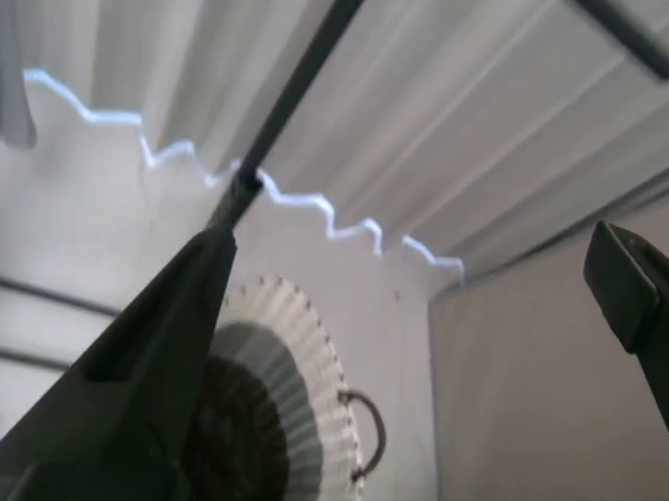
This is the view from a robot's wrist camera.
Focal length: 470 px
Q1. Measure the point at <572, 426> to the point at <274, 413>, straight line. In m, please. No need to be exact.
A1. About 0.69 metres.

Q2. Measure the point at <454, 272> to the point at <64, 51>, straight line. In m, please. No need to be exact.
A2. About 1.37 metres.

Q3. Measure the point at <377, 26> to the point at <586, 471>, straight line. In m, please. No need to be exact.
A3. About 1.08 metres.

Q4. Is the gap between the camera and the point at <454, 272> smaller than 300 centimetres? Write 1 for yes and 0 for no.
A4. 1

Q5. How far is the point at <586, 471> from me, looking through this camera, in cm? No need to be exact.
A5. About 99 centimetres.

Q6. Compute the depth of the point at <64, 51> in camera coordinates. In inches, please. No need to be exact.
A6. About 47 inches.

